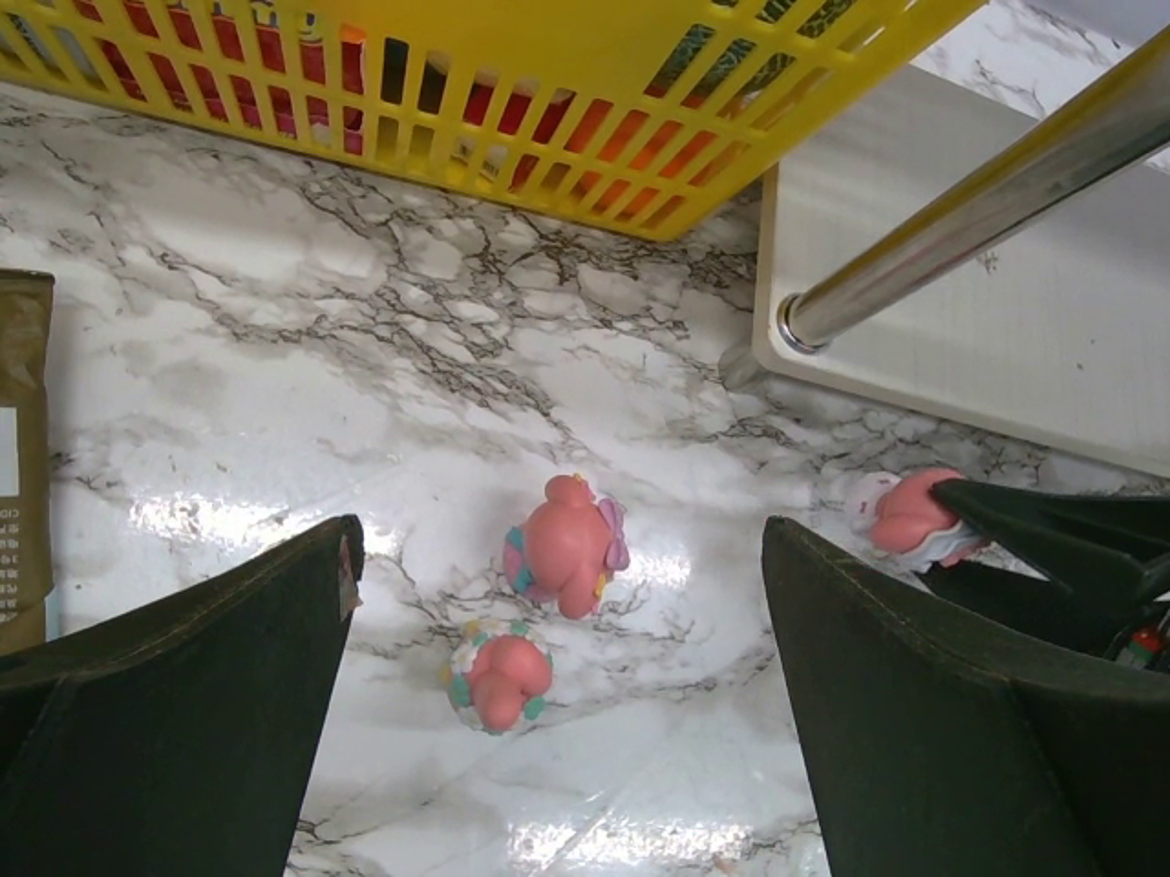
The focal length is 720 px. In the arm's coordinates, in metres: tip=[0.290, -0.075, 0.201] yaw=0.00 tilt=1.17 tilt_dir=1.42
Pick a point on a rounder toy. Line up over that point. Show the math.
Rounder toy: at (498, 676)
Spot straight below the gripper: (442, 597)
Offset right in the image ~ 0.014 m
Offset up in the image ~ -0.032 m
Image right, in the arm's axes = (cos(yaw), sin(yaw)) = (cos(0.00), sin(0.00)) = (1.000, 0.000)
Image up, in the arm's axes = (-sin(yaw), cos(yaw)) = (0.000, 1.000)
Move = offset right * image right + offset up * image up = 0.014 * (1.000, 0.000) + (-0.032) * (0.000, 1.000) = (0.014, -0.032) m
New position = tip + move = (0.290, -0.075) + (0.014, -0.032) = (0.304, -0.107) m
Length of the move = sqrt(0.014**2 + (-0.032)**2) = 0.035 m
Lined up before the move (within 0.02 m)? 0.035 >= 0.02, so no
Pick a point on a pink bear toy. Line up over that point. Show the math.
Pink bear toy: at (562, 556)
Spot straight below the gripper: (442, 597)
Offset right in the image ~ 0.039 m
Offset up in the image ~ 0.013 m
Image right, in the arm's axes = (cos(yaw), sin(yaw)) = (cos(0.00), sin(0.00)) = (1.000, 0.000)
Image up, in the arm's axes = (-sin(yaw), cos(yaw)) = (0.000, 1.000)
Move = offset right * image right + offset up * image up = 0.039 * (1.000, 0.000) + 0.013 * (0.000, 1.000) = (0.039, 0.013) m
New position = tip + move = (0.290, -0.075) + (0.039, 0.013) = (0.329, -0.062) m
Length of the move = sqrt(0.039**2 + 0.013**2) = 0.041 m
Lined up before the move (within 0.02 m)? 0.041 >= 0.02, so no
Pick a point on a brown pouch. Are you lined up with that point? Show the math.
Brown pouch: at (30, 620)
Spot straight below the gripper: (442, 597)
Offset right in the image ~ -0.151 m
Offset up in the image ~ -0.012 m
Image right, in the arm's axes = (cos(yaw), sin(yaw)) = (cos(0.00), sin(0.00)) = (1.000, 0.000)
Image up, in the arm's axes = (-sin(yaw), cos(yaw)) = (0.000, 1.000)
Move = offset right * image right + offset up * image up = -0.151 * (1.000, 0.000) + (-0.012) * (0.000, 1.000) = (-0.151, -0.012) m
New position = tip + move = (0.290, -0.075) + (-0.151, -0.012) = (0.139, -0.087) m
Length of the move = sqrt((-0.151)**2 + (-0.012)**2) = 0.151 m
Lined up (within 0.02 m)? 0.151 >= 0.02, so no
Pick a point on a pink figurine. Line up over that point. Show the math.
Pink figurine: at (891, 510)
Spot straight below the gripper: (442, 597)
Offset right in the image ~ 0.172 m
Offset up in the image ~ 0.032 m
Image right, in the arm's axes = (cos(yaw), sin(yaw)) = (cos(0.00), sin(0.00)) = (1.000, 0.000)
Image up, in the arm's axes = (-sin(yaw), cos(yaw)) = (0.000, 1.000)
Move = offset right * image right + offset up * image up = 0.172 * (1.000, 0.000) + 0.032 * (0.000, 1.000) = (0.172, 0.032) m
New position = tip + move = (0.290, -0.075) + (0.172, 0.032) = (0.462, -0.043) m
Length of the move = sqrt(0.172**2 + 0.032**2) = 0.175 m
Lined up before the move (within 0.02 m)? 0.175 >= 0.02, so no
